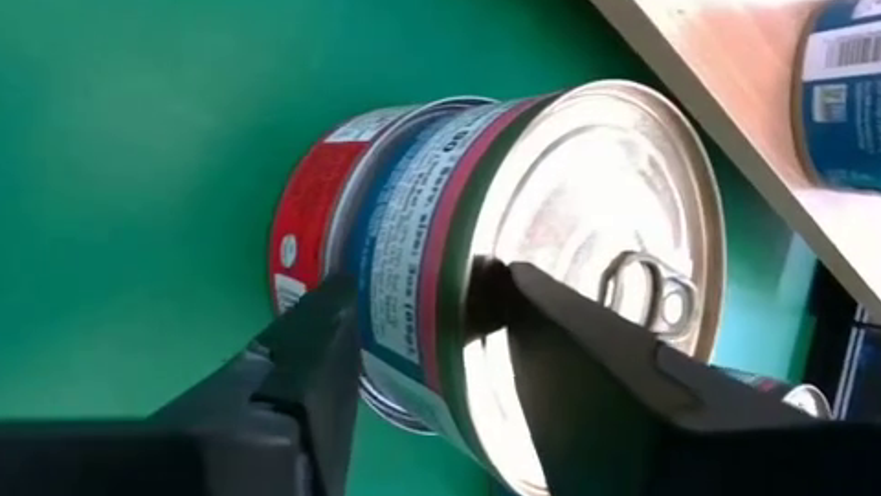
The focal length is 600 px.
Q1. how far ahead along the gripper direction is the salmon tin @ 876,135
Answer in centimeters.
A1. Roughly 10.9 centimeters.

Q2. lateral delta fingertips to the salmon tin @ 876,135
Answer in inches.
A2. Approximately 6.7 inches to the right.

